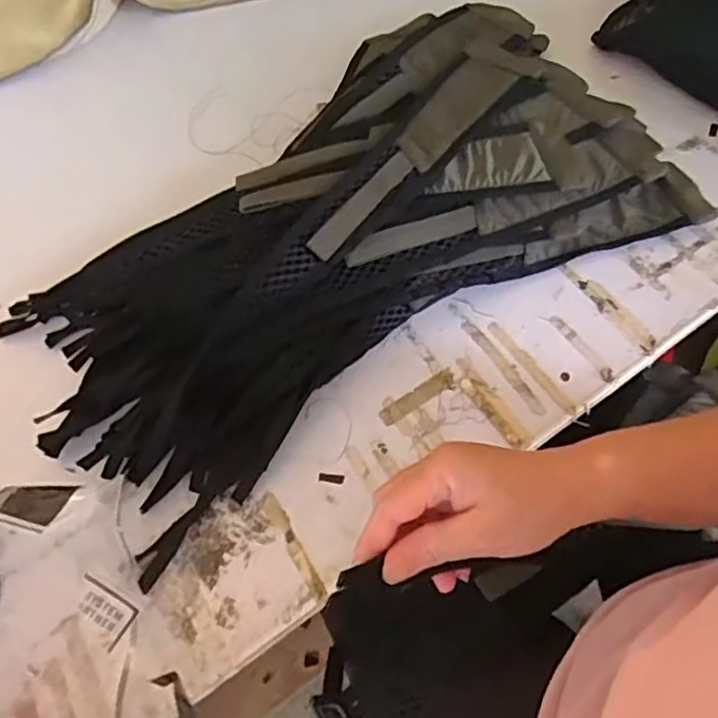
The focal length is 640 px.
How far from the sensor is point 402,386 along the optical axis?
525 mm

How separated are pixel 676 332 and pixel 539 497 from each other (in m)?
0.263

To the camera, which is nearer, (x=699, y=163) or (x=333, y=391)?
(x=333, y=391)

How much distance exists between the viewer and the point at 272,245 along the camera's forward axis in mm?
517

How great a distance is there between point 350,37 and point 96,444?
51.5 centimetres

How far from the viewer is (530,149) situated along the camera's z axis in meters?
0.548

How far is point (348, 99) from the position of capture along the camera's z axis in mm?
574

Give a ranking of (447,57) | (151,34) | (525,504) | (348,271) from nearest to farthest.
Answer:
1. (525,504)
2. (348,271)
3. (447,57)
4. (151,34)

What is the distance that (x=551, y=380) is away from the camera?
1.685ft

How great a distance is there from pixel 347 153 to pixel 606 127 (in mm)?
242

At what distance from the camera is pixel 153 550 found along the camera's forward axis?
1.606 ft

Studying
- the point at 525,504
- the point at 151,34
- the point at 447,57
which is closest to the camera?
the point at 525,504

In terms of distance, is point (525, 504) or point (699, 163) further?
point (699, 163)

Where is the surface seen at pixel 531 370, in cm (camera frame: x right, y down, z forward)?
(14.4, 0.9, 51.9)

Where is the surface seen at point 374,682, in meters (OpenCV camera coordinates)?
(0.014, 0.236, 0.498)

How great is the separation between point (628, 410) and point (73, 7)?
74.5 centimetres

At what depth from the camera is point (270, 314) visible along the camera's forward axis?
19.71 inches

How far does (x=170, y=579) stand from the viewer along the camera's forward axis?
18.89 inches

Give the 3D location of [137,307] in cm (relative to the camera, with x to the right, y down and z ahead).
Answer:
(-17.8, -4.4, 53.5)

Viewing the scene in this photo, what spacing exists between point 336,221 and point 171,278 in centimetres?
14.3

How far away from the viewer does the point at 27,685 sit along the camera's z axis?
463 mm

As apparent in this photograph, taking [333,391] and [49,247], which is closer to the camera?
[333,391]

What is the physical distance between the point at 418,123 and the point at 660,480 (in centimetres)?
35.5
